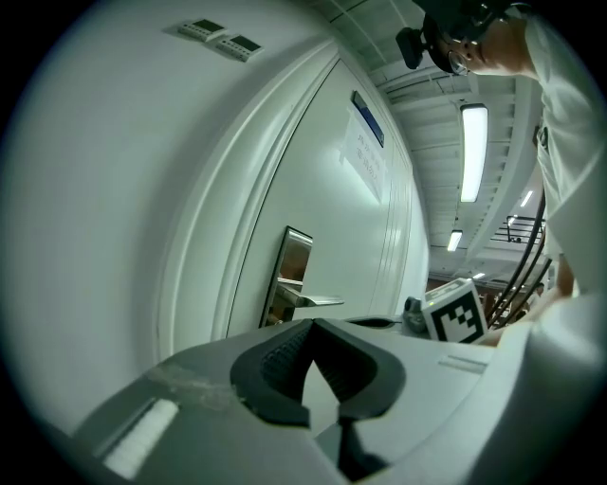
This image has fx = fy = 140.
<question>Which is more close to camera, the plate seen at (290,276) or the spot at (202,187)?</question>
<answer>The spot at (202,187).</answer>
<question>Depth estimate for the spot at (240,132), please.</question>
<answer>17.2 centimeters.</answer>
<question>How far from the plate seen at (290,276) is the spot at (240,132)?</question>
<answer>26.3 centimeters.</answer>
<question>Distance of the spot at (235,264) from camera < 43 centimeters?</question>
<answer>Yep.</answer>
